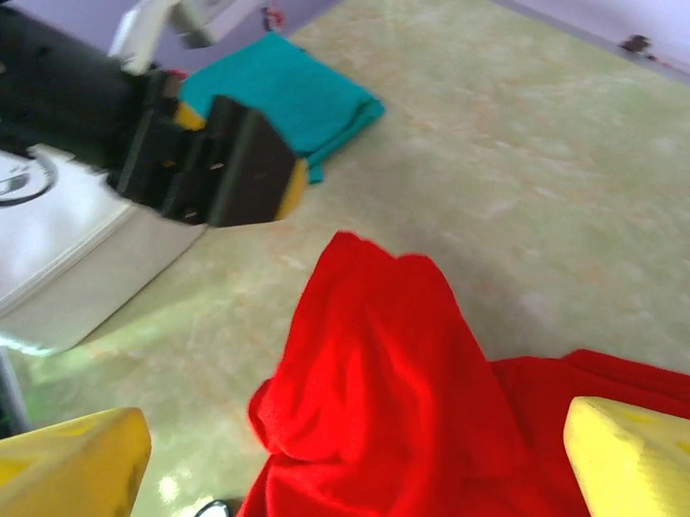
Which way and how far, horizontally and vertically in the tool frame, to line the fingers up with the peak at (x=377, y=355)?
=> Right 1.6 cm, then down 8.9 cm.
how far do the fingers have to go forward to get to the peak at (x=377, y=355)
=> 13.9 cm.
